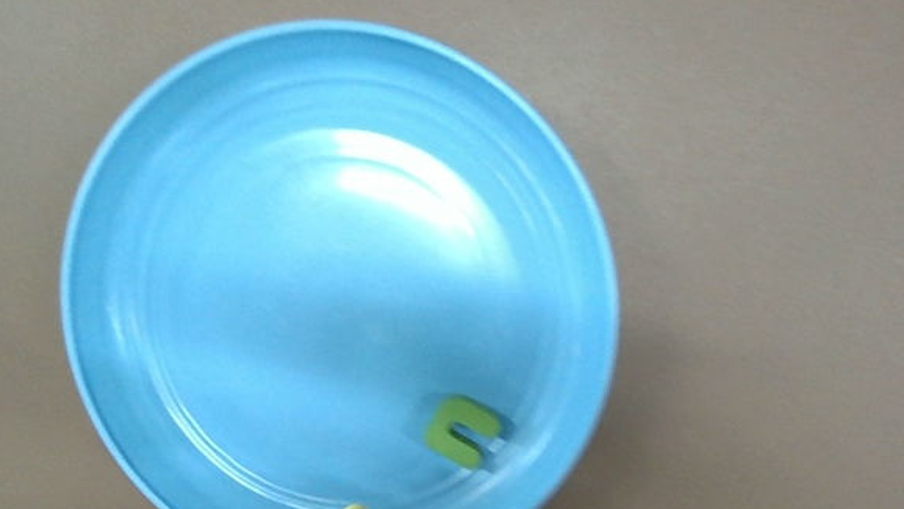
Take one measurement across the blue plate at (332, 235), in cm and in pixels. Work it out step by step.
Real size ≈ 19.3 cm
Opposite edges: (63, 306), (613, 279)
Apparent size = √((613 - 63)² + (306 - 279)²) = 551 px
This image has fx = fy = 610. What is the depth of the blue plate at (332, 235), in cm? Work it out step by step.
Distance = focal length · real size / apparent size = 610 · 19.3 / 551 = 21.4 cm
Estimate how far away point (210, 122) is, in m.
0.216
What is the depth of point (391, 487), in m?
0.239
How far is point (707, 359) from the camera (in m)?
0.224
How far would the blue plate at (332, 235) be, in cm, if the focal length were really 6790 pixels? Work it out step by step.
Distance = focal length · real size / apparent size = 6790 · 19.3 / 551 = 237.8 cm
